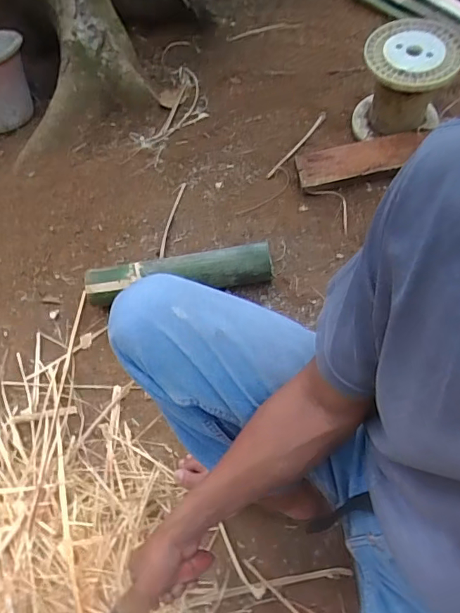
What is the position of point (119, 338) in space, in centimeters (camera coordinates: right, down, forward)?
(-11.6, 3.3, 49.5)

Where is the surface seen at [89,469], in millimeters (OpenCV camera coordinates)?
(-237, 275, 797)

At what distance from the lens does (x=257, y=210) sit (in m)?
1.117

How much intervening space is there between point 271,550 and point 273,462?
348 millimetres

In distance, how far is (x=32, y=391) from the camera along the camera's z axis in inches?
35.60

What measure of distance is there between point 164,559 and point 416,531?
28.8 centimetres

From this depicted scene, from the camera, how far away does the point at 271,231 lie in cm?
107.5

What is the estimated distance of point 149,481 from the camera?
30.46 inches

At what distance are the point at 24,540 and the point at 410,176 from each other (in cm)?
72.4

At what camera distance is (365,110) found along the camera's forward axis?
118.8 cm

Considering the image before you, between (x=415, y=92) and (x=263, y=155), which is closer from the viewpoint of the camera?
(x=415, y=92)

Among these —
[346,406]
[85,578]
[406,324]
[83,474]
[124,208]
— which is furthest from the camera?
[124,208]

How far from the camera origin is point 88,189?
118.2 centimetres

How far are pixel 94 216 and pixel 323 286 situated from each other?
57.0cm

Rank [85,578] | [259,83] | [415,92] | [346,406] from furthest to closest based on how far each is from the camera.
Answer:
1. [259,83]
2. [415,92]
3. [85,578]
4. [346,406]

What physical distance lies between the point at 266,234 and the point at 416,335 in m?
0.792

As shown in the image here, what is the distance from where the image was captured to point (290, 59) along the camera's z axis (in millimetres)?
1392

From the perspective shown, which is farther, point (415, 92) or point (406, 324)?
point (415, 92)

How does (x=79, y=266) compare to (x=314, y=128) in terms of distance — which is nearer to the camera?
(x=79, y=266)

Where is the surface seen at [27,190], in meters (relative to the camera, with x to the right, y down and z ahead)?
(-0.505, -0.289, 1.189)

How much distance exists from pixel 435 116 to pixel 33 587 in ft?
4.040

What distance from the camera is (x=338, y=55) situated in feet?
4.578

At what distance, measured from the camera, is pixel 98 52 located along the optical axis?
1.286 m
